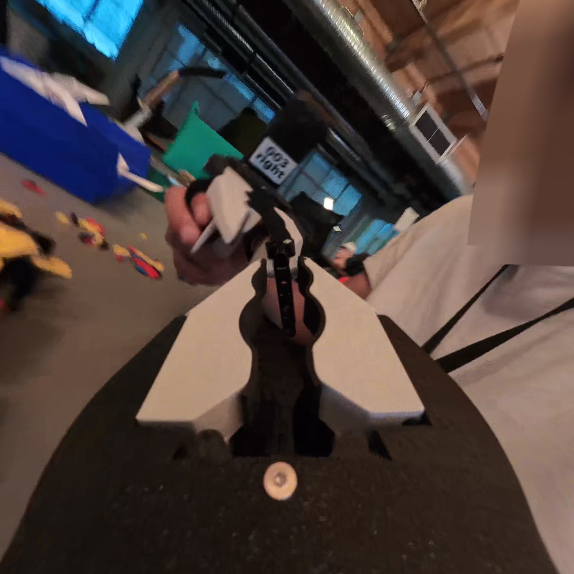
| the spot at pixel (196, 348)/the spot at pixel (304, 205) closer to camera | spot at pixel (196, 348) |
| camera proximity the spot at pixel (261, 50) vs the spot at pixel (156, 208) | spot at pixel (156, 208) |
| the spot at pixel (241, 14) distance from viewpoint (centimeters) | 442 |
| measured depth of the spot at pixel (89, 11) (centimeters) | 458 |
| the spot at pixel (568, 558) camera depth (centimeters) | 17 |
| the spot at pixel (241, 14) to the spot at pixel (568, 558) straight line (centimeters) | 624 |
